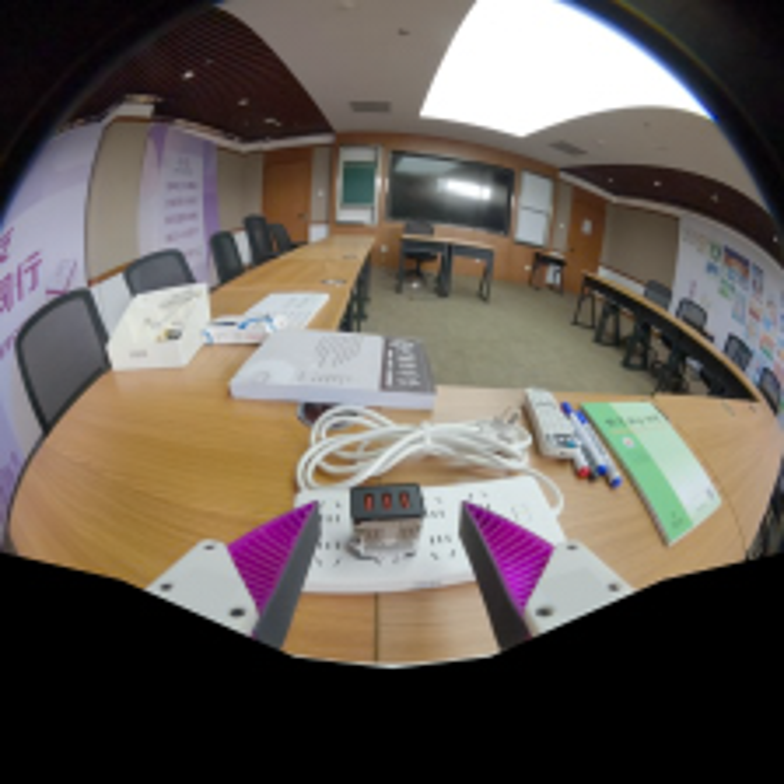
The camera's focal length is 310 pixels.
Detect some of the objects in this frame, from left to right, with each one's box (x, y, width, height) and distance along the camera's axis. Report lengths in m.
- white box: [108, 284, 102, 87], 0.445 m
- black mesh chair: [122, 248, 74, 46], 1.037 m
- black mesh chair: [210, 231, 35, 53], 1.564 m
- thick gray book: [231, 329, 207, 81], 0.432 m
- black mesh chair: [245, 214, 35, 52], 2.103 m
- wooden door: [262, 147, 50, 95], 4.234 m
- black mesh chair: [270, 224, 38, 32], 2.767 m
- white power strip: [294, 476, 273, 116], 0.195 m
- black flat screen: [388, 150, 126, 84], 4.466 m
- white remote control: [525, 388, 53, 70], 0.332 m
- marker pen: [560, 402, 46, 74], 0.334 m
- wooden door: [564, 186, 42, 108], 4.510 m
- marker pen: [578, 410, 45, 80], 0.285 m

